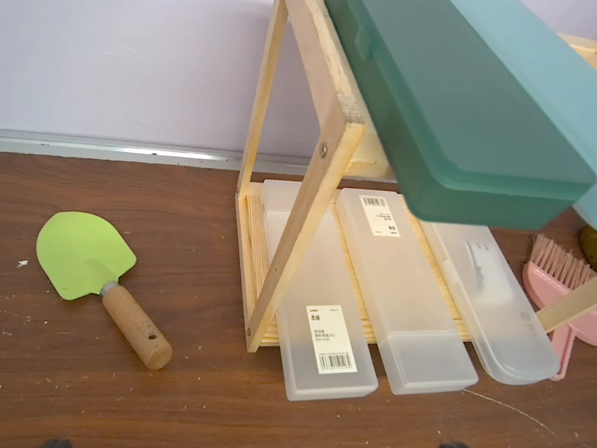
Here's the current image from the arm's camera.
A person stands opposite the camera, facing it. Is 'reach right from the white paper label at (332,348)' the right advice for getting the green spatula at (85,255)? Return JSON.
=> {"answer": "yes"}
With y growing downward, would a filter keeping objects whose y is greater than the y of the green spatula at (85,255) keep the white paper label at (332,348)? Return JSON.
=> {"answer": "yes"}
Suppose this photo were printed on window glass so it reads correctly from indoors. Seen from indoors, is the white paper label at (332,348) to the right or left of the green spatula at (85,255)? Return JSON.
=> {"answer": "right"}
